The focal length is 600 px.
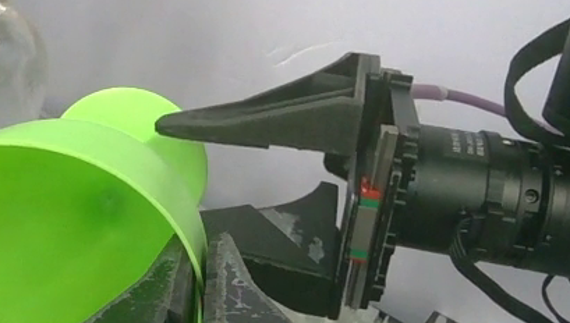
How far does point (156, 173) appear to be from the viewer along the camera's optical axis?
0.14 m

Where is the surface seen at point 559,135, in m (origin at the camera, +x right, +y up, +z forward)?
(0.108, 0.010, 0.249)

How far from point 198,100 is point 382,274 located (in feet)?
1.53

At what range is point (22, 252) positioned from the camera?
0.16 metres

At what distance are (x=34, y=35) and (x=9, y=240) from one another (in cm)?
23.8

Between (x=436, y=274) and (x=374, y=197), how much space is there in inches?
17.67

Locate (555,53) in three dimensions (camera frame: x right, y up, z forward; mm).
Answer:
(106, 42, 247)

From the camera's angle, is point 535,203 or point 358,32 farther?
point 358,32

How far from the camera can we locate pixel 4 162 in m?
0.15

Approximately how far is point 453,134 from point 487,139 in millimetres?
14

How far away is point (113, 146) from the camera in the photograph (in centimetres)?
13.4

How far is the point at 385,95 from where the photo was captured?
266 millimetres

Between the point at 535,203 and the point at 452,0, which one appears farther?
the point at 452,0

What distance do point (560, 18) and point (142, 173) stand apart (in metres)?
0.46

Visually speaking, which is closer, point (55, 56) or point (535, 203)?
point (535, 203)

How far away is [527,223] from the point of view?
0.794 ft

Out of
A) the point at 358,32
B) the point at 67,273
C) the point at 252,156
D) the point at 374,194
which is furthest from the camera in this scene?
the point at 252,156

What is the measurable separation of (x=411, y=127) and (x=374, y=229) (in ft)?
0.14

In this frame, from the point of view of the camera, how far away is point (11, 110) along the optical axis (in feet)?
1.20

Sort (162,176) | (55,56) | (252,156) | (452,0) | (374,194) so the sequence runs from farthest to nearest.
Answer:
(55,56), (252,156), (452,0), (374,194), (162,176)

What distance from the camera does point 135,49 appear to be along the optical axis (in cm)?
68.8

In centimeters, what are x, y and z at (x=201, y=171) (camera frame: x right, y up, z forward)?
(-4.0, -0.5, 28.2)

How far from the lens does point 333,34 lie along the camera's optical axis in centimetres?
58.3
